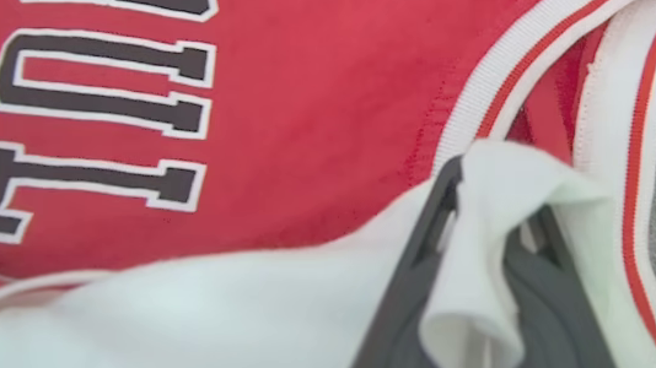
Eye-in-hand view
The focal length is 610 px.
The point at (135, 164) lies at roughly 0.167 m from the camera.
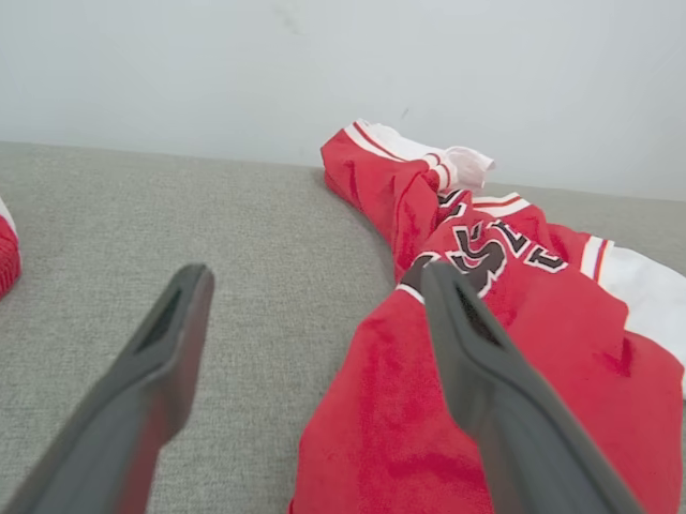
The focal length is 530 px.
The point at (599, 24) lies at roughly 0.617 m from the camera.
